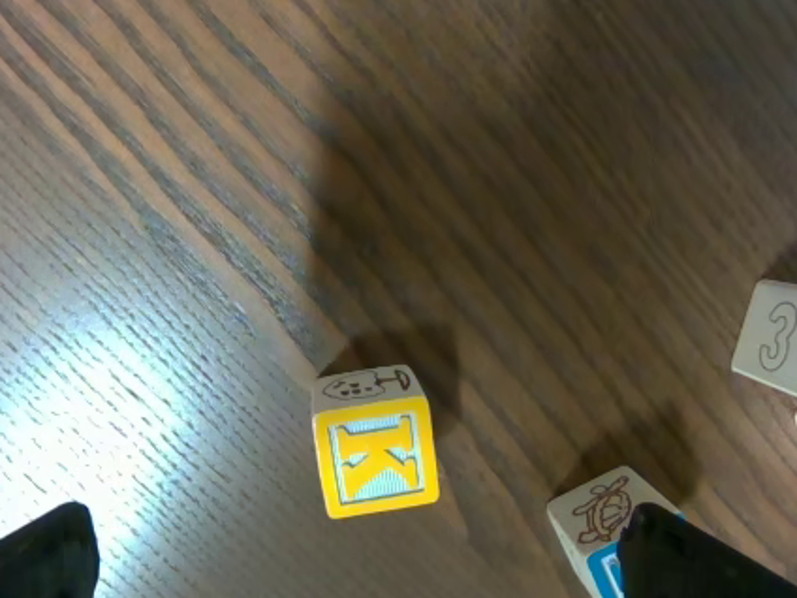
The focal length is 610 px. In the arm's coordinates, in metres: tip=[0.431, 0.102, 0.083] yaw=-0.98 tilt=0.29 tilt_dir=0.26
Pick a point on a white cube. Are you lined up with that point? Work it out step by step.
White cube: at (589, 512)
Where the gripper would land: (327, 416)
Gap right in the image ≈ 0.079 m
Gap up in the image ≈ -0.038 m
Image right, in the arm's axes = (cos(yaw), sin(yaw)) = (cos(-0.98), sin(-0.98)) = (0.557, -0.830)
Image up, in the arm's axes = (-sin(yaw), cos(yaw)) = (0.830, 0.557)
Move = gap right × image right + gap up × image up = 0.079 × (0.557, -0.830) + (-0.038) × (0.830, 0.557) = (0.012, -0.087) m
Target = tip + move = (0.431, 0.102) + (0.012, -0.087) = (0.443, 0.015) m
Length of the move = √(0.012² + (-0.087)²) = 0.088 m
Lined up (within 0.02 m)? 0.088 ≥ 0.02, so no
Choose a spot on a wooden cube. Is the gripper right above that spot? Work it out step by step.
Wooden cube: at (373, 424)
Where the gripper would land: (327, 416)
Gap right in the image ≈ 0.011 m
Gap up in the image ≈ -0.002 m
Image right, in the arm's axes = (cos(yaw), sin(yaw)) = (cos(-0.98), sin(-0.98)) = (0.557, -0.830)
Image up, in the arm's axes = (-sin(yaw), cos(yaw)) = (0.830, 0.557)
Move = gap right × image right + gap up × image up = 0.011 × (0.557, -0.830) + (-0.002) × (0.830, 0.557) = (0.004, -0.010) m
Target = tip + move = (0.431, 0.102) + (0.004, -0.010) = (0.435, 0.092) m
Length of the move = √(0.004² + (-0.010)²) = 0.011 m
Lined up (within 0.02 m)? 0.011 < 0.02, so yes
